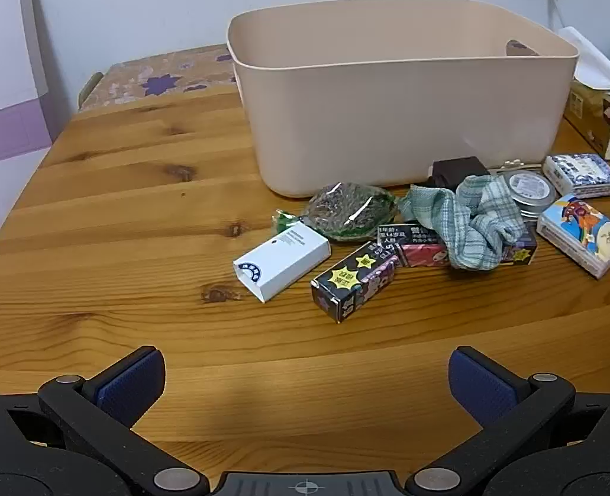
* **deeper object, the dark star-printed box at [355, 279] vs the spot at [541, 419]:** dark star-printed box at [355, 279]
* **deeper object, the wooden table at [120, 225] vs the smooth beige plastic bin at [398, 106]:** wooden table
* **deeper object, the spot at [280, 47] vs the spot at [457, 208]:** spot at [280, 47]
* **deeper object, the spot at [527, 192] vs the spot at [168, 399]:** spot at [527, 192]
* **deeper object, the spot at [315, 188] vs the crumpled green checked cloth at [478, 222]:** spot at [315, 188]
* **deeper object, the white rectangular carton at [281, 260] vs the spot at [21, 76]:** spot at [21, 76]
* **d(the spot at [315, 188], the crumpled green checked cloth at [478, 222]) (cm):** 13
